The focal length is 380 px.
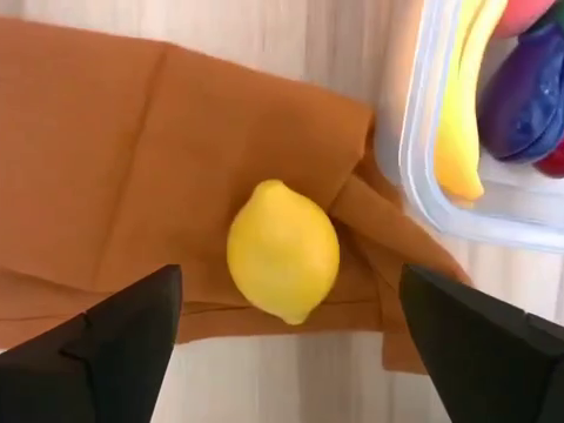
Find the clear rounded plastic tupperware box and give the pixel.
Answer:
(423, 176)

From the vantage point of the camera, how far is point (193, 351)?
0.177 meters

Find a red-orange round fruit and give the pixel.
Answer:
(529, 12)

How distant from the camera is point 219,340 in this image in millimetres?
179

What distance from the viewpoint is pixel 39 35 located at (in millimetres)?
139

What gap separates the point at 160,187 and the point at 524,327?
4.92 inches

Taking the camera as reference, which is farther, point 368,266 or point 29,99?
point 368,266

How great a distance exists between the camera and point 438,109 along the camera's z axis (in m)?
0.118

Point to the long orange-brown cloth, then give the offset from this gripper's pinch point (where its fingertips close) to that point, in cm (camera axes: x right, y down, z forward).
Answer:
(65, 165), offset (-8.9, -3.8, 3.4)

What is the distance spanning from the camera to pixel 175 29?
15.8cm

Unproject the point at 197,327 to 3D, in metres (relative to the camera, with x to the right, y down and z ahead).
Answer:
(-0.039, 0.053, 0.172)

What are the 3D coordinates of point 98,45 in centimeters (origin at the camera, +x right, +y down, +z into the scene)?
(-7.1, -6.5, 14.3)

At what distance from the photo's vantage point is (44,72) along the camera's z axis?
5.49 inches

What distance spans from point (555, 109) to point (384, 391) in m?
0.154

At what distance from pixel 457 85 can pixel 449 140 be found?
0.069ft

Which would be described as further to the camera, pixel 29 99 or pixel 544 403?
pixel 29 99

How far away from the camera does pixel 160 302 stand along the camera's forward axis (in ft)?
0.279

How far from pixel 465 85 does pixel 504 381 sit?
4.56 inches

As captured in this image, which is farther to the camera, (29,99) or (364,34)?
(364,34)

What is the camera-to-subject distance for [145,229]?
14.9 centimetres
